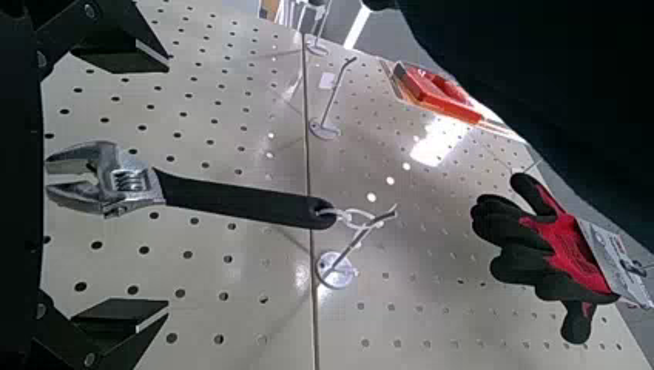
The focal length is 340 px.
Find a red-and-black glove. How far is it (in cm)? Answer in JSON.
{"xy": [546, 261], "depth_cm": 25.9}
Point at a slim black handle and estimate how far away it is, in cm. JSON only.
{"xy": [283, 208], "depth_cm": 19.0}
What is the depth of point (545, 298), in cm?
25.6
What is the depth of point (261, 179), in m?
0.310
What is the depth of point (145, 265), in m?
0.227
